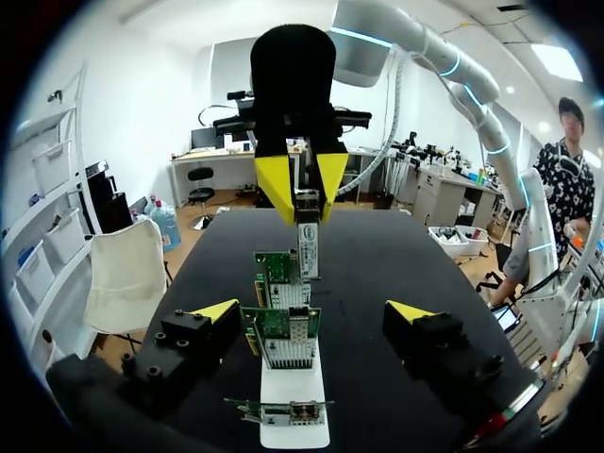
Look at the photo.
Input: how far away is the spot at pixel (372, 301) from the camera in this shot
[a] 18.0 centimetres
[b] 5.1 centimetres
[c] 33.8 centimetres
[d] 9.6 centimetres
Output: [c]
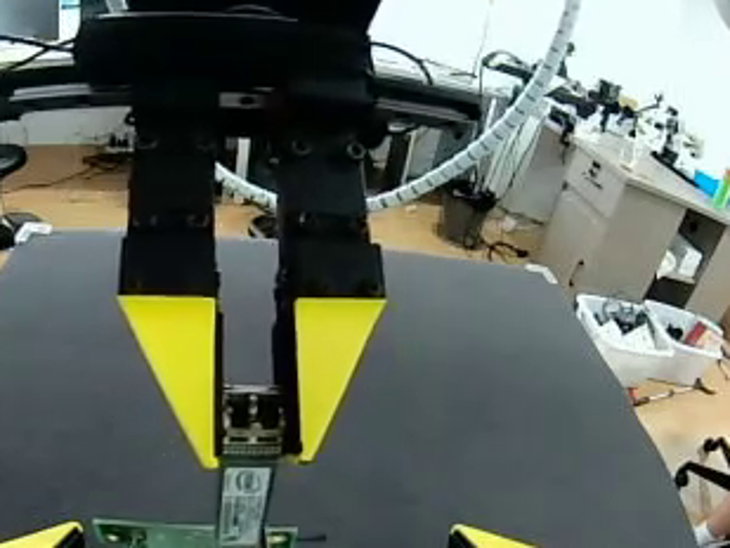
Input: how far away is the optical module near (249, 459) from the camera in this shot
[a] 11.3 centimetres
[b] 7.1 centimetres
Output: [a]
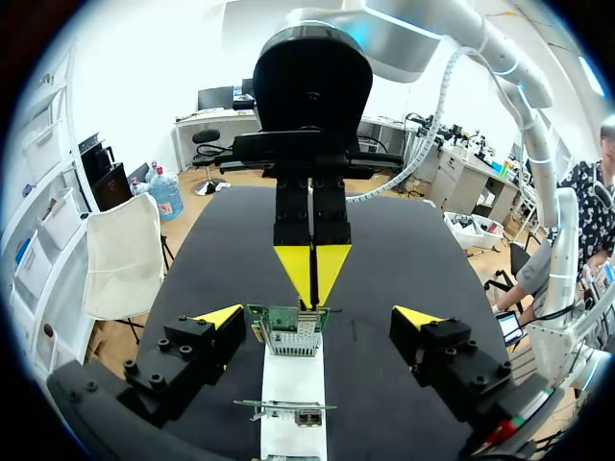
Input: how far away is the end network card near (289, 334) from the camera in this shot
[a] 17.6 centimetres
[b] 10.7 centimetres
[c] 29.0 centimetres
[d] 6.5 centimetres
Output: [a]
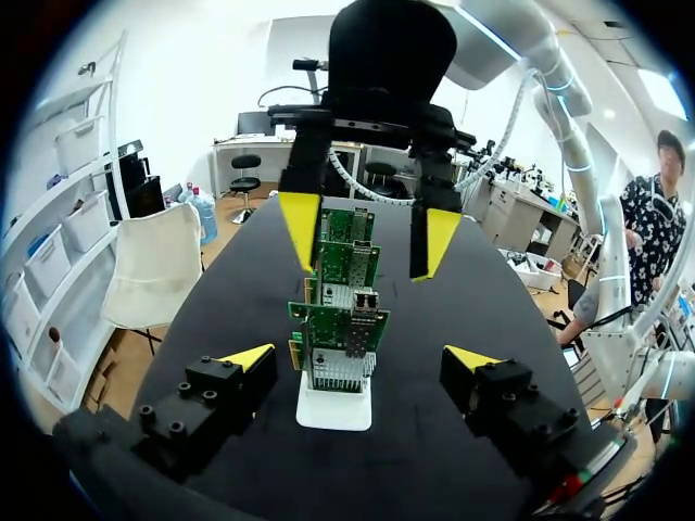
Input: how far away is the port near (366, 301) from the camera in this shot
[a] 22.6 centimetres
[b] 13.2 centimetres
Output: [b]
